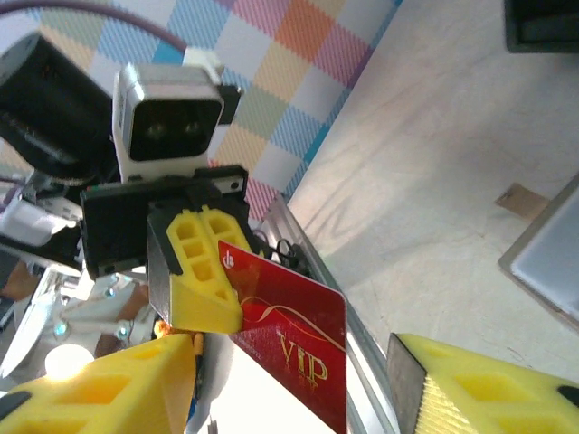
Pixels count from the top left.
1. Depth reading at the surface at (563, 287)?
232 mm
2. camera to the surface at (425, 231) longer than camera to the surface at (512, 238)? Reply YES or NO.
YES
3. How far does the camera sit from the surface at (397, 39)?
583 mm
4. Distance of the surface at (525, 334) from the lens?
252 mm
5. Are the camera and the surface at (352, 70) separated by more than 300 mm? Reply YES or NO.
YES
